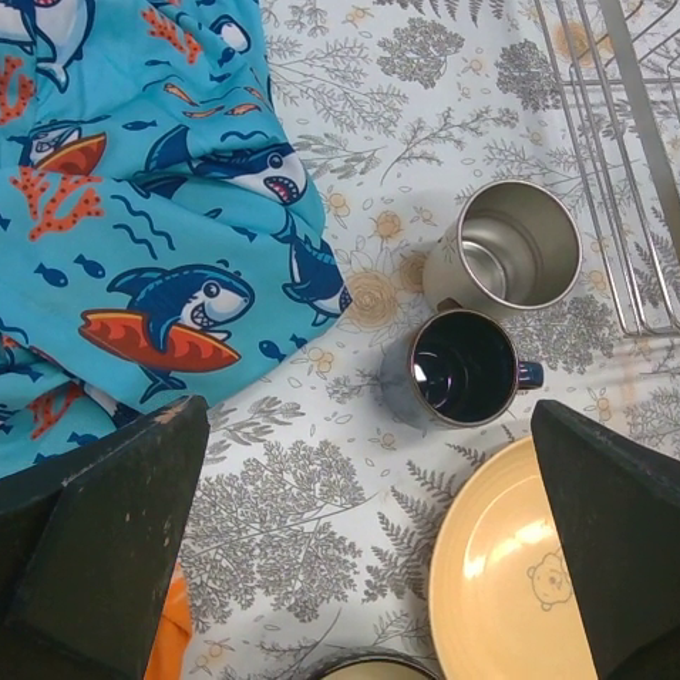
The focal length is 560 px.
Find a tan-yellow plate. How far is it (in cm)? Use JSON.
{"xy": [504, 612], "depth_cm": 35.2}
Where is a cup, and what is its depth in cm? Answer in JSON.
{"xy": [507, 261], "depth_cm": 39.1}
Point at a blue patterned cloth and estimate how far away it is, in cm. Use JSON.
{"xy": [131, 259], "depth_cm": 28.4}
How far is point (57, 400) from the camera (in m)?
0.291
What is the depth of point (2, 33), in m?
0.292
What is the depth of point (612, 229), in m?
0.432
